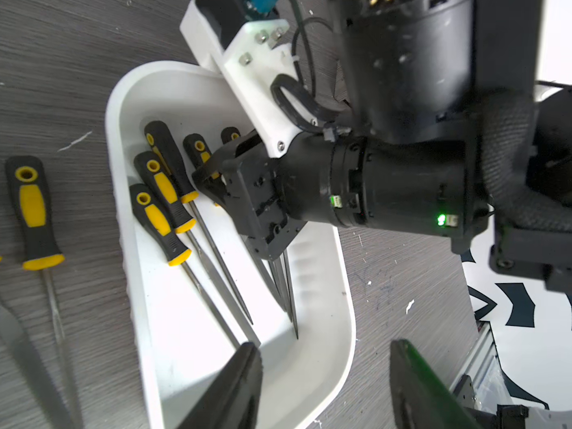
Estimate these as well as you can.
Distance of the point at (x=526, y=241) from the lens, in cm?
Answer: Its depth is about 9.1 cm.
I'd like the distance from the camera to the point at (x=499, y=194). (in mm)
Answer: 92 mm from the camera.
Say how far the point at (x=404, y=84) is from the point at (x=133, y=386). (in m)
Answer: 0.232 m or so.
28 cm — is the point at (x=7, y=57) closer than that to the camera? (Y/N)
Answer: Y
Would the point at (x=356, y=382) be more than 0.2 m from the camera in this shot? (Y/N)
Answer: Y
